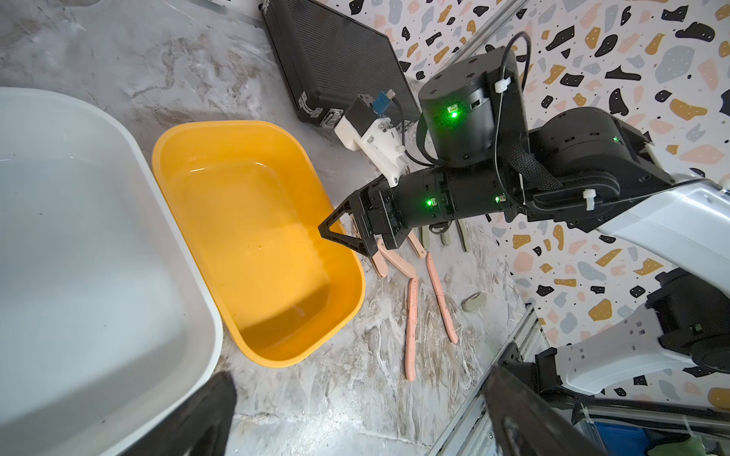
Operator: Where's the white tub seen at (59,237) relative to the claw, left or right? Use a full sentence.
Robot: Horizontally, the white tub seen at (59,237) is offset from the gripper to the left.
Operator: How much reach is still needed along the approach axis to get level with the white tub seen at (59,237)? Use a full sentence.
Robot: The white tub seen at (59,237) lies ahead of the gripper tips, along the gripper axis, by 0.133 m.
